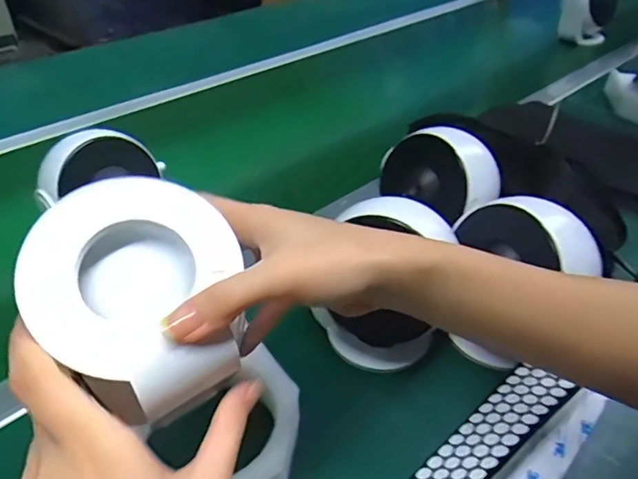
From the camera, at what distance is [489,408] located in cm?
33.1

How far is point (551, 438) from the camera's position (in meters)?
0.35

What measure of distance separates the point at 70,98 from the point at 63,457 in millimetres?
1689

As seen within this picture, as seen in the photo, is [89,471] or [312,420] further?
[312,420]

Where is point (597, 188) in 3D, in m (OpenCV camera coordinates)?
(0.255, -0.047, 0.459)

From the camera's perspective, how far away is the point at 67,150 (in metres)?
0.44

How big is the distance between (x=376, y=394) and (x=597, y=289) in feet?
0.64

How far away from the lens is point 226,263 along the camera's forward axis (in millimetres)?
215

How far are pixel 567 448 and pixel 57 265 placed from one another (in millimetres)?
332

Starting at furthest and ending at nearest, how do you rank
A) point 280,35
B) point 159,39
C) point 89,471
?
point 280,35, point 159,39, point 89,471

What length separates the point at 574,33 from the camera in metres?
0.99

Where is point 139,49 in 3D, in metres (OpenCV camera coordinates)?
(-0.593, -0.624, 1.635)

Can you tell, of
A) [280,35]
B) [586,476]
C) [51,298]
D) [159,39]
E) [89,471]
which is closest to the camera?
[89,471]

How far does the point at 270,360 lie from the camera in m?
0.35

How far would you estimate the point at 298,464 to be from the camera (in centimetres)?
38.5

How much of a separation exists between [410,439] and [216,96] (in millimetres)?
1375

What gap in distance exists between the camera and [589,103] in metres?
0.75

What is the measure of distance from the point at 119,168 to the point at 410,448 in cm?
34.9

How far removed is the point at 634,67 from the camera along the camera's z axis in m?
0.78

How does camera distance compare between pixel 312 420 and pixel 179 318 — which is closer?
pixel 179 318

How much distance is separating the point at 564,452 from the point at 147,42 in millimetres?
1686

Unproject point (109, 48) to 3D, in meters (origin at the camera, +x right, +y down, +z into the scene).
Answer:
(-0.675, -0.615, 1.600)
